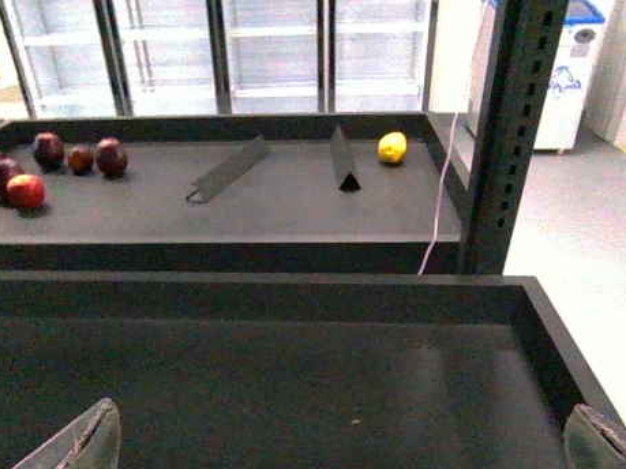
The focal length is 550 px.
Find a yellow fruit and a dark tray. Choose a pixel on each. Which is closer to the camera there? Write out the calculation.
Yellow fruit: at (392, 146), depth ≈ 131.9 cm
Dark tray: at (272, 419), depth ≈ 65.0 cm
Depths: 65.0 < 131.9
Answer: dark tray
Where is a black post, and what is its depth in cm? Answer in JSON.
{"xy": [516, 119], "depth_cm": 66.0}
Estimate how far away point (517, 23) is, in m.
0.621
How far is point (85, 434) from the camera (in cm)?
8.5
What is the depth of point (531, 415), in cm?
64.8
